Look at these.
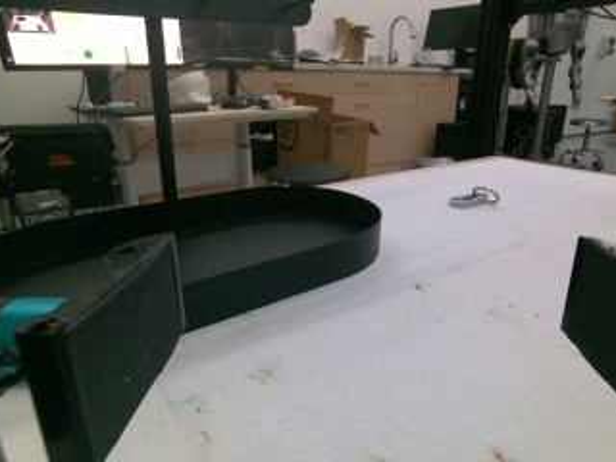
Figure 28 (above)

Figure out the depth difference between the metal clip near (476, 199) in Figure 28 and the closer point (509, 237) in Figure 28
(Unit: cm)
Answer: roughly 10.5 cm
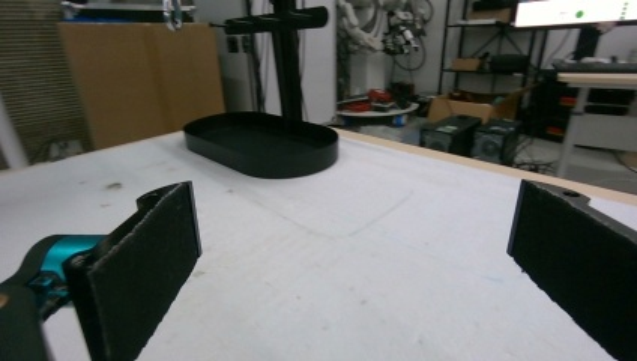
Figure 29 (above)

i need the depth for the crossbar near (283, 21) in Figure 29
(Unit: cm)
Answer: roughly 45.2 cm
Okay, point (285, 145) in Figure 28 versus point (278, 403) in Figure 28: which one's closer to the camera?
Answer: point (278, 403) in Figure 28
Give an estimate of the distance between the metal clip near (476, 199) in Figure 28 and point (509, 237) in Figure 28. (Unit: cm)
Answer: roughly 11.4 cm
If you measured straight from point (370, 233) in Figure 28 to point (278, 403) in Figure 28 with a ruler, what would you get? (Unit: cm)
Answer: roughly 15.1 cm
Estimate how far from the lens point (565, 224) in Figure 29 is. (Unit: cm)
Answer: roughly 7.1 cm
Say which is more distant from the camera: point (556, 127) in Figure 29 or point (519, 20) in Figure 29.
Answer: point (556, 127) in Figure 29
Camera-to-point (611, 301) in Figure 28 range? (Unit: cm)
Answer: roughly 7.6 cm
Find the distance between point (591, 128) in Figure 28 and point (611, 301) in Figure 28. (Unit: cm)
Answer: roughly 504.2 cm
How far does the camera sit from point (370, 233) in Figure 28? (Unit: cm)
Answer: roughly 30.5 cm
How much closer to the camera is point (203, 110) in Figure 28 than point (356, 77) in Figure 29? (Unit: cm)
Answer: 153.0 cm
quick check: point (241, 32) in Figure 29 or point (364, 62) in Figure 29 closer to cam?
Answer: point (241, 32) in Figure 29
